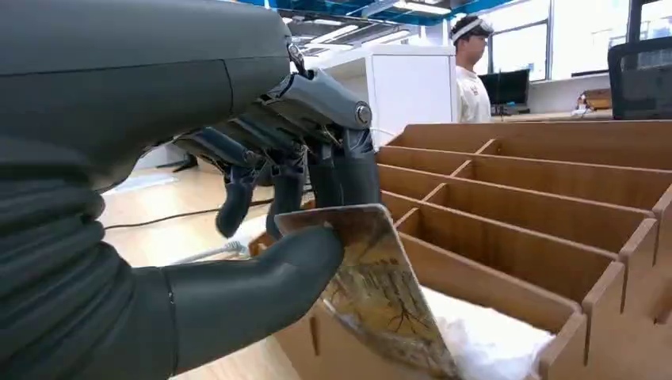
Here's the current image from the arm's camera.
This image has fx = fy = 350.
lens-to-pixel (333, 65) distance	596 mm
